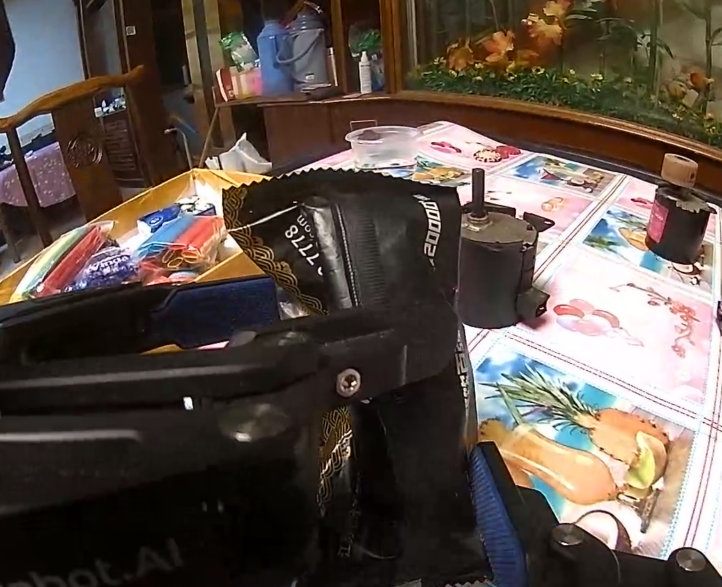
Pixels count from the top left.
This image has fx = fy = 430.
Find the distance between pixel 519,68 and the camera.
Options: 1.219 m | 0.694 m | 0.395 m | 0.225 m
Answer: 1.219 m
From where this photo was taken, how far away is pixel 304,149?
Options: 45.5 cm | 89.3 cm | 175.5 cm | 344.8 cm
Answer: 175.5 cm
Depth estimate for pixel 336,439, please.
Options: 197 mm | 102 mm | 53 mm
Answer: 102 mm
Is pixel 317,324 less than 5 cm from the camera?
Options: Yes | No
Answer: No
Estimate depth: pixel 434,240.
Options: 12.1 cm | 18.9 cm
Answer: 12.1 cm
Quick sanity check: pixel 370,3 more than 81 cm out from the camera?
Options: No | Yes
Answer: Yes
